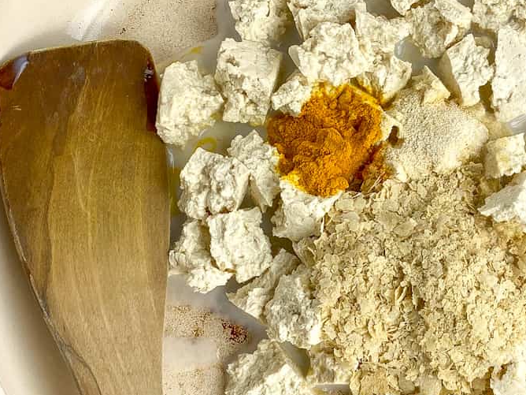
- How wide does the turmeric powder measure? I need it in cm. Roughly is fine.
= 4
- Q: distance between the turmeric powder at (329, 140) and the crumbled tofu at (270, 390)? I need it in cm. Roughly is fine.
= 9
